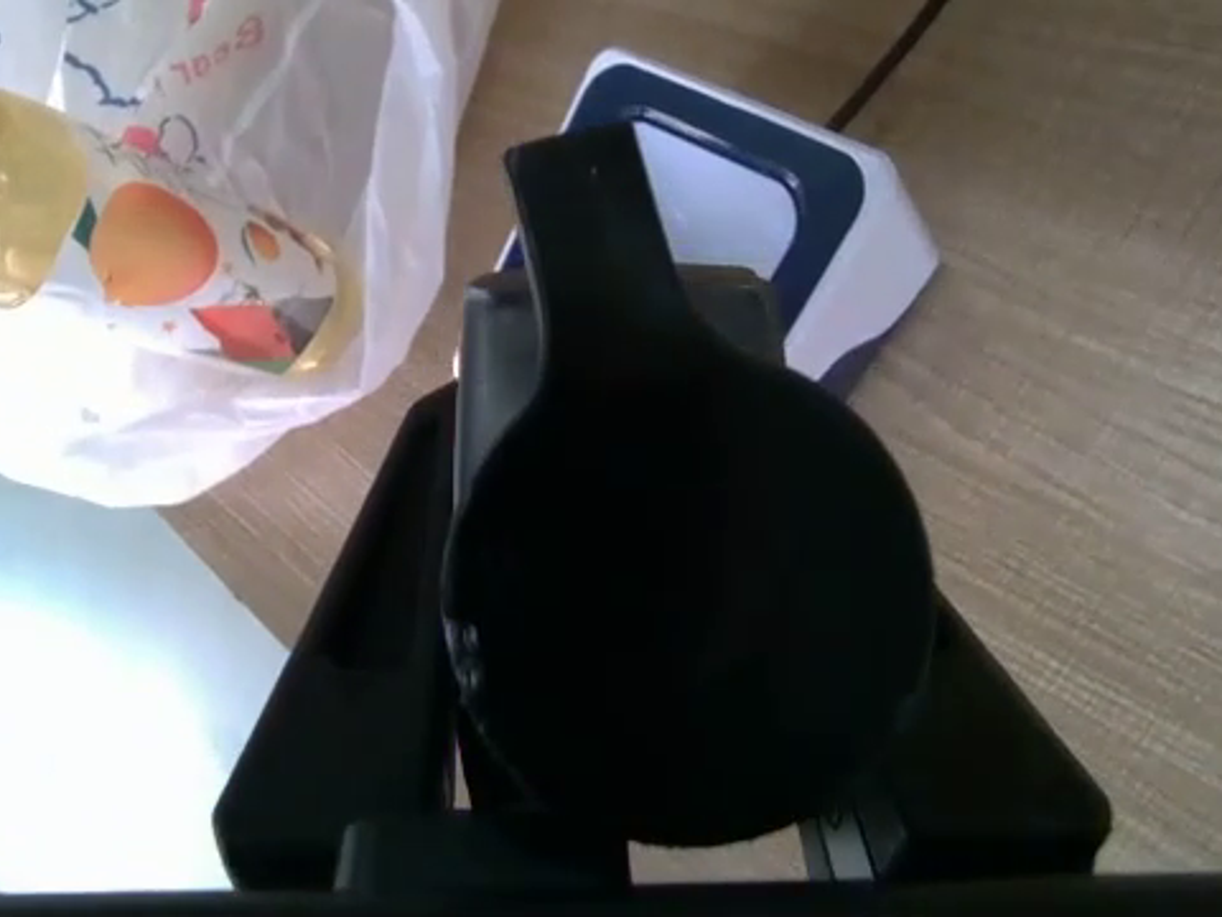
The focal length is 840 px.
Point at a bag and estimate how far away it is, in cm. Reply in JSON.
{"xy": [296, 98], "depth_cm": 38.0}
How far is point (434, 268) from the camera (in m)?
0.295
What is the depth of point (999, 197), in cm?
22.7
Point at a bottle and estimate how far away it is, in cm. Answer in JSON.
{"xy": [52, 217], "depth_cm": 25.0}
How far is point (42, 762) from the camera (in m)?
1.529
